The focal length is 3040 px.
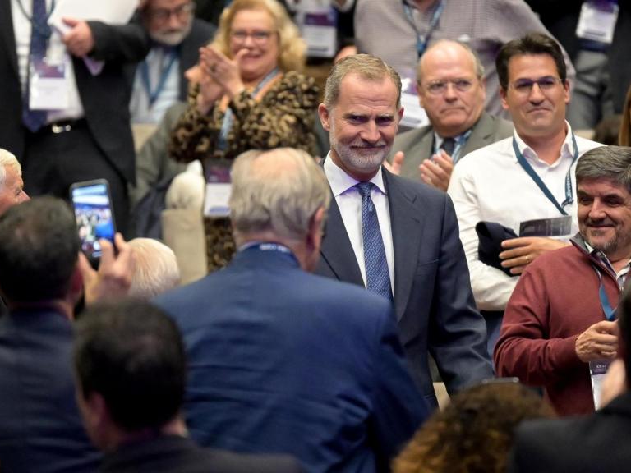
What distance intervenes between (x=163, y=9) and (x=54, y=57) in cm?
184

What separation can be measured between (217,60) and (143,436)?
341 inches

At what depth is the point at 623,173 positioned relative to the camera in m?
10.2

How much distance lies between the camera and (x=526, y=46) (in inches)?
496

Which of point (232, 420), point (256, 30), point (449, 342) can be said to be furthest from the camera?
point (256, 30)

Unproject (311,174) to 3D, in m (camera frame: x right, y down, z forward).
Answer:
(-0.01, -0.15, 7.36)

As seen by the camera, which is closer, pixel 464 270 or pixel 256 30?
pixel 464 270

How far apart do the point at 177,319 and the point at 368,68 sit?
3.33 m

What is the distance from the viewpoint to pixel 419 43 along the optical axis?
15.3 m

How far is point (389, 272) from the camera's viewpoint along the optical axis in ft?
32.2

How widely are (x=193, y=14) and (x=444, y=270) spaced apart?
26.3 feet

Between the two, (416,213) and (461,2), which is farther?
(461,2)

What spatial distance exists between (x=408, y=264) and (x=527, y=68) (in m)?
2.99

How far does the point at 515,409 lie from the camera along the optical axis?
6109 mm

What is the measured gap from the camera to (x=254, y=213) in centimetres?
722

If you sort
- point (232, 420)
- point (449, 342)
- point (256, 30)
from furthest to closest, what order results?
point (256, 30) > point (449, 342) > point (232, 420)

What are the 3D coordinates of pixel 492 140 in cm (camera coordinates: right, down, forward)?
(77, -42, 1321)

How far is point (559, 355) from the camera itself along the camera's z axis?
9670 mm

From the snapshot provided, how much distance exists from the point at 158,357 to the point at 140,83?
1182 cm

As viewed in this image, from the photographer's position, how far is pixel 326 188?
7.47 m

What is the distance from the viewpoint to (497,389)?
6207mm

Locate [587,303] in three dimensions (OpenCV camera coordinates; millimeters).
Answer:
(895, 220, 9966)

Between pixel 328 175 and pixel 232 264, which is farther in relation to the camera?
pixel 328 175
